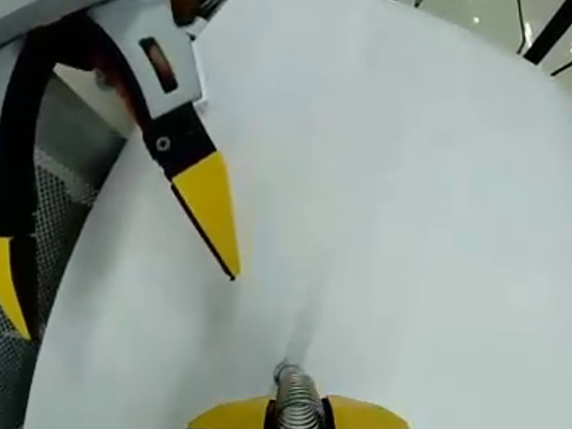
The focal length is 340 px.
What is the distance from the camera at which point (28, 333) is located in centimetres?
11.6

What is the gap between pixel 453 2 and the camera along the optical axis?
1165 millimetres

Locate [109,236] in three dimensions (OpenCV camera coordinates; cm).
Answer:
(-11.8, 1.2, 20.6)

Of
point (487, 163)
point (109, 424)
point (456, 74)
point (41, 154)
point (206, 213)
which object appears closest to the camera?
point (206, 213)

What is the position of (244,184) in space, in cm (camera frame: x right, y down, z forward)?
(-2.7, -2.0, 22.2)

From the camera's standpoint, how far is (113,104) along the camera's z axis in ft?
0.805

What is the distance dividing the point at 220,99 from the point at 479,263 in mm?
222

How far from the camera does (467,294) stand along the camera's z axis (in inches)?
7.88

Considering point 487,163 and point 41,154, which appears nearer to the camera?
point 41,154

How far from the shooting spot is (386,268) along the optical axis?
20.5 cm

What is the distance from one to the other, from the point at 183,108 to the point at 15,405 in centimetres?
25.8

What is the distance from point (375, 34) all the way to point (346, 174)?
0.533 ft

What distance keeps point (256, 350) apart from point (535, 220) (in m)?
0.236

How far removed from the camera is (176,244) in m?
0.206

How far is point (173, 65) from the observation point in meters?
0.118

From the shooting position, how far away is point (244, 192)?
0.220m

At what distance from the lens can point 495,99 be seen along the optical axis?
0.877 feet

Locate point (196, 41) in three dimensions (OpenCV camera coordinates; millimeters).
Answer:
(-80, -159, 275)

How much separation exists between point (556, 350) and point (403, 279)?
148 millimetres

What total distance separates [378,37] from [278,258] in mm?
229

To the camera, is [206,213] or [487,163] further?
[487,163]

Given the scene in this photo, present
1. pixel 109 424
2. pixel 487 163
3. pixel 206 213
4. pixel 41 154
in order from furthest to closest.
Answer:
pixel 487 163 > pixel 41 154 > pixel 109 424 > pixel 206 213

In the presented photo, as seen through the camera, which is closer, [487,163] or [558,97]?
[487,163]
